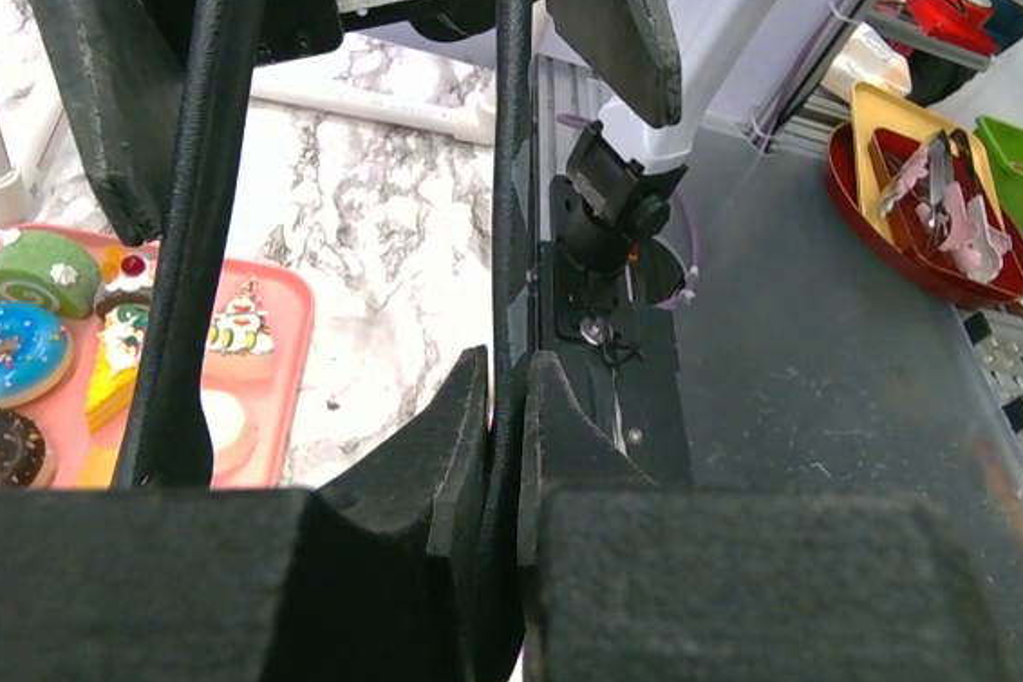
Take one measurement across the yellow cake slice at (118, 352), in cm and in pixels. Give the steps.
Actual span ~ 7.4 cm
Edge pixels: (105, 424), (127, 305)
Span in pixels = sqrt((127 - 105)**2 + (424 - 305)**2) = 121 px
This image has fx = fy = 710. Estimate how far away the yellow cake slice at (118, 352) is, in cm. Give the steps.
Distance from the camera = focal length * actual span / span in pixels = 710 * 7.4 / 121 = 43.4 cm
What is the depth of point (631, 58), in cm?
12.1
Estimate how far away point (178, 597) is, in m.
0.03
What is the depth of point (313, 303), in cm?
53.4
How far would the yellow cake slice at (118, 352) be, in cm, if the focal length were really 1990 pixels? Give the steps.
Distance from the camera = focal length * actual span / span in pixels = 1990 * 7.4 / 121 = 121.7 cm
